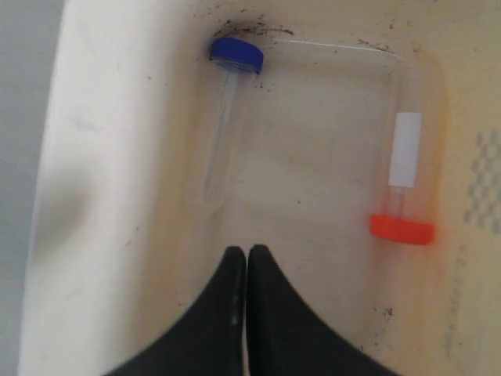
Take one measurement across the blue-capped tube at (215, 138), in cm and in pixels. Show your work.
Physical span ≈ 10.2 cm
Edge pixels: (202, 193), (240, 40)
Span in pixels = sqrt((240 - 202)^2 + (193 - 40)^2) = 158 px
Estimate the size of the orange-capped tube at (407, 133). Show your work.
Physical span ≈ 10.6 cm
Edge pixels: (401, 242), (411, 70)
Span in pixels = sqrt((411 - 401)^2 + (242 - 70)^2) = 172 px
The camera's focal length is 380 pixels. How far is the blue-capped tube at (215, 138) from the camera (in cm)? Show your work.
Depth = focal length * physical span / span in pixels = 380 * 10.2 / 158 = 24.5 cm
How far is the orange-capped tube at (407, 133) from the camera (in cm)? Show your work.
Depth = focal length * physical span / span in pixels = 380 * 10.6 / 172 = 23.4 cm
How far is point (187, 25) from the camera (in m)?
0.211
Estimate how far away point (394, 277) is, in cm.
24.7
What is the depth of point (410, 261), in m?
0.241
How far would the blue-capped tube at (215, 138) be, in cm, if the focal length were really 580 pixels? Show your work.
Depth = focal length * physical span / span in pixels = 580 * 10.2 / 158 = 37.4 cm
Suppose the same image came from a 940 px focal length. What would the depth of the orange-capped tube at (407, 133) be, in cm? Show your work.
Depth = focal length * physical span / span in pixels = 940 * 10.6 / 172 = 57.9 cm
